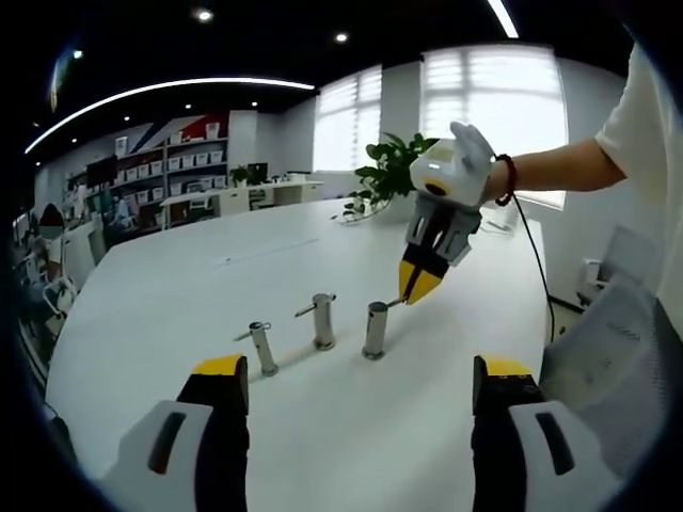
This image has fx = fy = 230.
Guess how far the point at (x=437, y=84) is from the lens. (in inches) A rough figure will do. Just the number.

81

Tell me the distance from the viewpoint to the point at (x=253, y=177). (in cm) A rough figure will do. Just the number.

317

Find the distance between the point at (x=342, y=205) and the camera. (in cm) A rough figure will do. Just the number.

119

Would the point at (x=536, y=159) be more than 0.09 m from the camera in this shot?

Yes.

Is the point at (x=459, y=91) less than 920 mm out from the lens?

No.

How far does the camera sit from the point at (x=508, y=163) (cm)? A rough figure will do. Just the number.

21

